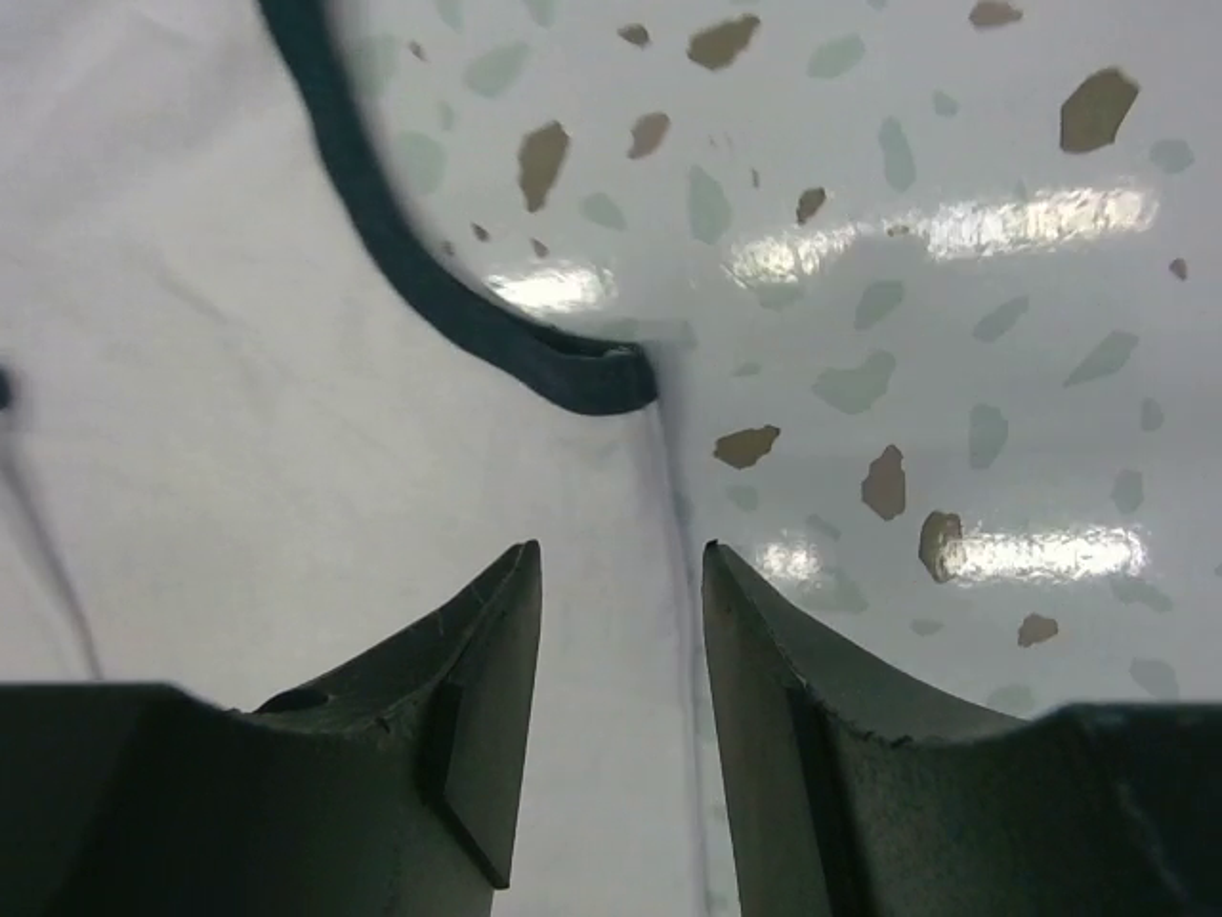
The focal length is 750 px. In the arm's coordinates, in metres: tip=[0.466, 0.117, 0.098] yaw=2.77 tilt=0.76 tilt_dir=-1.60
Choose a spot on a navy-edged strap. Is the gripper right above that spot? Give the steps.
Navy-edged strap: at (583, 373)
Where the gripper would land: (703, 487)
Gap right in the picture ≈ -0.036 m
Gap up in the picture ≈ 0.033 m
Picture right, in the arm's axes = (cos(yaw), sin(yaw)) = (cos(2.77), sin(2.77)) = (-0.932, 0.363)
Picture up, in the arm's axes = (-sin(yaw), cos(yaw)) = (-0.363, -0.932)
Move = gap right × picture right + gap up × picture up = -0.036 × (-0.932, 0.363) + 0.033 × (-0.363, -0.932) = (0.022, -0.044) m
Target = tip + move = (0.466, 0.117) + (0.022, -0.044) = (0.488, 0.073) m
Distance to move = √(0.022² + (-0.044)²) = 0.049 m
Lined up (within 0.02 m)? 0.049 ≥ 0.02, so no
